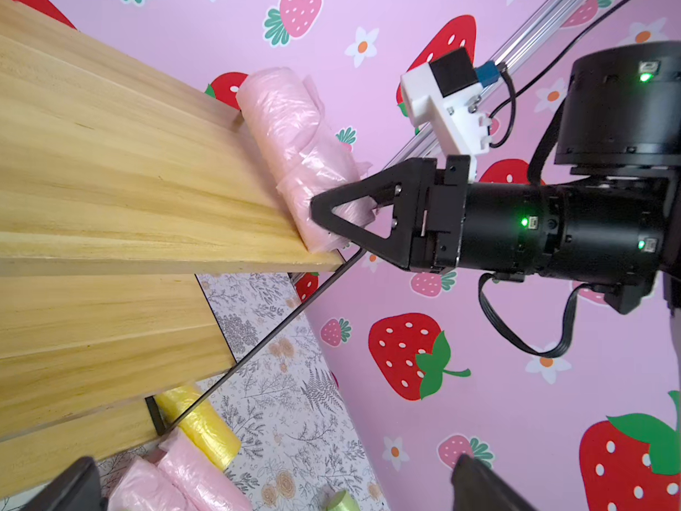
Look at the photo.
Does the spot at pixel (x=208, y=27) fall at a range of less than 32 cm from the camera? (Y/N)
N
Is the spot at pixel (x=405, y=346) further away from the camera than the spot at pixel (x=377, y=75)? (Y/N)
Y
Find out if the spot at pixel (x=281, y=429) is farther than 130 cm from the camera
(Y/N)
N
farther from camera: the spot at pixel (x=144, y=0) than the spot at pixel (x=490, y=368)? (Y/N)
N
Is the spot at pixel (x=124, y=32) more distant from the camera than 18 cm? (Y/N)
Y
